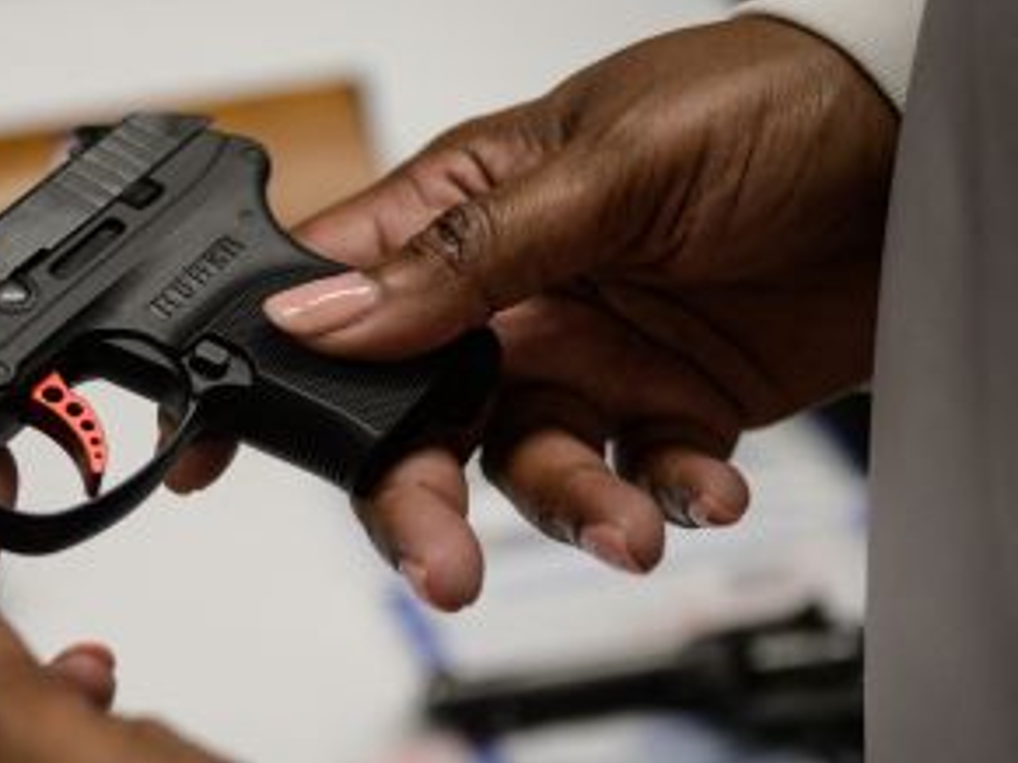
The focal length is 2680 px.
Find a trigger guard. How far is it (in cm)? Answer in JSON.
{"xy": [50, 523], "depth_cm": 45.4}
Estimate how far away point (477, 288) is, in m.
0.490
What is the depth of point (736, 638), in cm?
59.0
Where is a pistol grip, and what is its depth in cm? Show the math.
Location: (351, 400)
Edges: (236, 397), (484, 404)
Size in pixels = sqrt((484 - 236)^2 + (404 - 397)^2) = 248 px
True size ≈ 4.5 cm
Distance from the camera = focal length * true size / size in pixels = 2680 * 4.5 / 248 = 48.6 cm
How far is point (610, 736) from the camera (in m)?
0.581
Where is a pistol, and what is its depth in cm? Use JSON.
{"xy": [99, 313], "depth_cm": 49.1}
